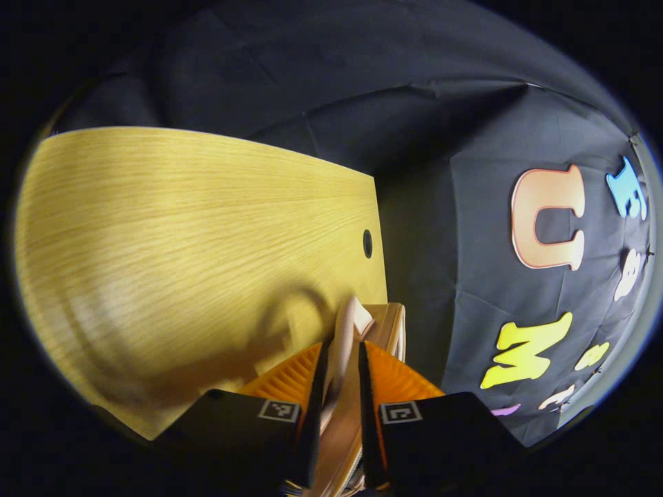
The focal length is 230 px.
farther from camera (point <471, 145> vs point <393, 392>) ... Point <471, 145>
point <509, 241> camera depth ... 34.4 centimetres
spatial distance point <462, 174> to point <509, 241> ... 18.7 centimetres
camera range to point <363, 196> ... 34.8 centimetres
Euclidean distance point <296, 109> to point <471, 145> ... 36.2 centimetres
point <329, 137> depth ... 41.1 centimetres
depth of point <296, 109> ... 36.1 centimetres
